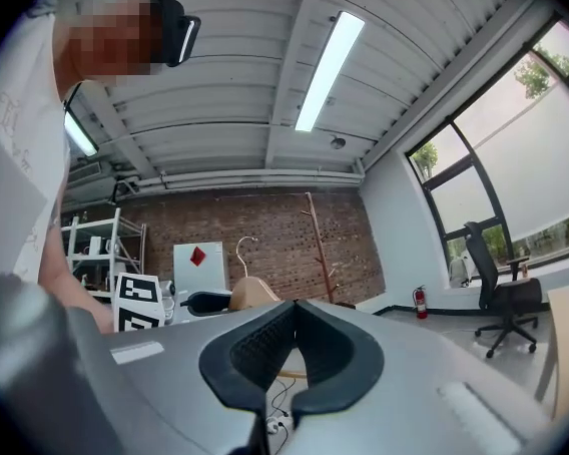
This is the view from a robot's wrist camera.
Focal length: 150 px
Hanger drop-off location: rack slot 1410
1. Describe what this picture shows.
A wide-angle view from a gripper over a grey table shows a wooden hanger with a metal hook, a person on the left, and a room with shelves, an office chair and large windows.
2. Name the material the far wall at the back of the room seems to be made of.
Brick
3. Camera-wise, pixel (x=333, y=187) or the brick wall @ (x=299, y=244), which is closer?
The brick wall @ (x=299, y=244)
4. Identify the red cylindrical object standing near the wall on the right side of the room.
Fire extinguisher
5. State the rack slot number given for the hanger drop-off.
1410
